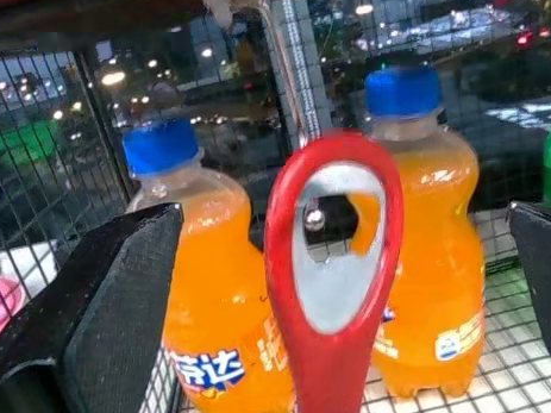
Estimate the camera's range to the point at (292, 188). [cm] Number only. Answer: 10.0
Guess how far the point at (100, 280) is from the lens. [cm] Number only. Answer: 7.2
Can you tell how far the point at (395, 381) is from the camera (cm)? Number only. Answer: 27.9
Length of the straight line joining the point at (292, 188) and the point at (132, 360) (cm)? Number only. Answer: 4.5
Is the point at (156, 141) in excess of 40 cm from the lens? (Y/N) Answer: N
